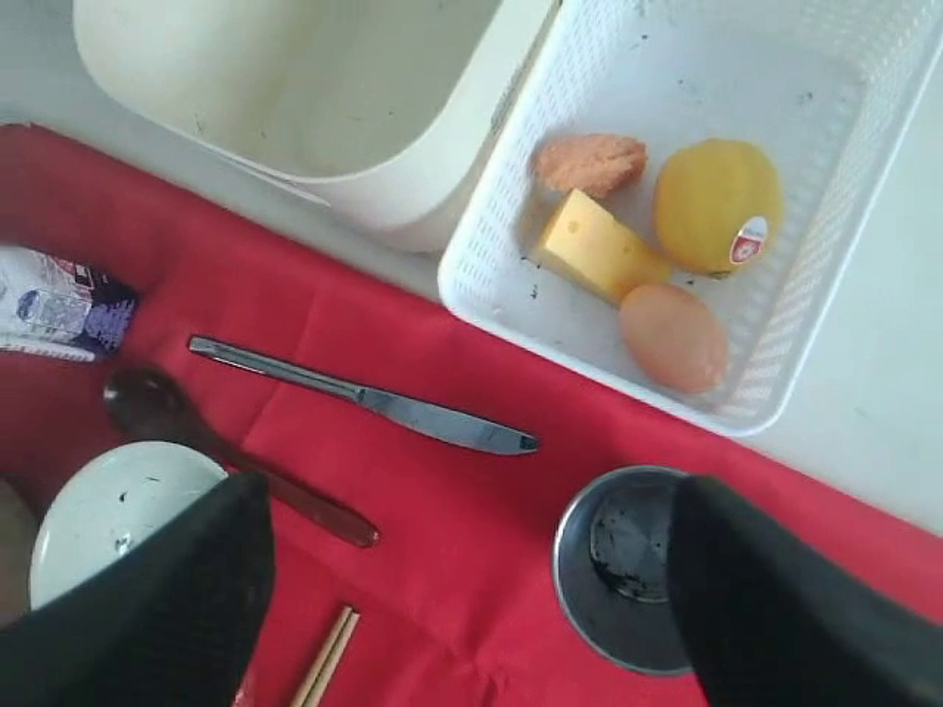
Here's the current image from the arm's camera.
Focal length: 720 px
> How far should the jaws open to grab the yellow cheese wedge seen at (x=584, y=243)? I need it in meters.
0.035 m
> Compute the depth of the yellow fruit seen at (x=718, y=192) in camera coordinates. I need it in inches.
12.7 in
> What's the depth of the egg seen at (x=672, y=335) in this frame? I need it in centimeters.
33.7 cm
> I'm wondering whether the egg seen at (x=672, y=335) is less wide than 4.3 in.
Yes
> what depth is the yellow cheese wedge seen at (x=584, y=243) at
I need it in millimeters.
349 mm
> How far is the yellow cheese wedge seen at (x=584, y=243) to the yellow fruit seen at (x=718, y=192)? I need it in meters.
0.064 m
